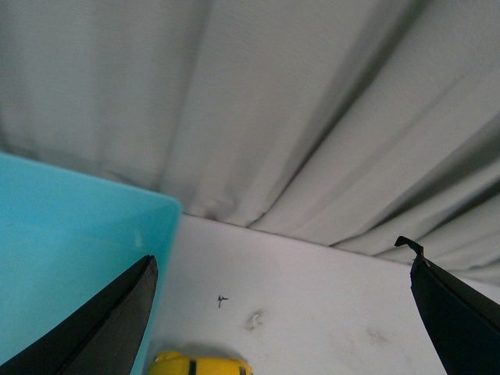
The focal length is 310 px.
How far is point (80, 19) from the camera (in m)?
0.219
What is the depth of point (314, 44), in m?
0.225
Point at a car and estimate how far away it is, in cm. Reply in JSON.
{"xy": [169, 362], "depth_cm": 28.7}
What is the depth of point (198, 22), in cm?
22.8
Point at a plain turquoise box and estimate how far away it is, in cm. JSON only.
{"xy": [75, 230], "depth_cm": 35.2}
